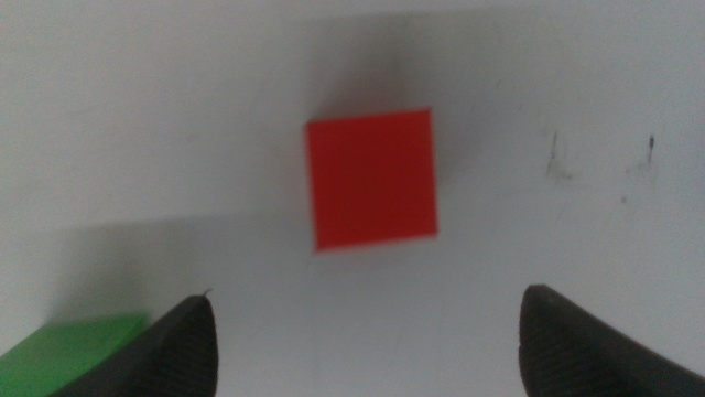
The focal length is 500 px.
What is the distance between the camera and the spot at pixel <322, 347>?
1. 35.6 cm
2. 11.9 cm
3. 24.7 cm
4. 17.2 cm
3

What's the as-the-crow-flies distance from the spot at pixel <409, 162> to the spot at pixel <8, 213>?
1. 4.9 cm
2. 18.3 cm
3. 35.1 cm
4. 9.5 cm
2

distance from camera to the spot at pixel <277, 65>?
1. 22.7 cm
2. 12.3 cm
1

what is distance between the spot at pixel <561, 163> and the spot at pixel <118, 193>
1. 44.1 cm
2. 20.8 cm
3. 30.3 cm
2

Camera distance of the spot at pixel <118, 193>?
1. 42.2 cm
2. 22.9 cm
3. 77.8 cm
2

Distance of the spot at pixel <322, 347> relative to the spot at pixel <445, 202>?
1. 2.0 cm
2. 0.9 cm
3. 9.4 cm
4. 4.3 cm
3

What's the depth of the spot at pixel <561, 163> in this frame?
1. 24.1 cm
2. 9.8 cm
3. 15.4 cm
1

How much distance separates the camera from the spot at pixel <445, 202>?
1. 24.1 cm
2. 11.4 cm
1

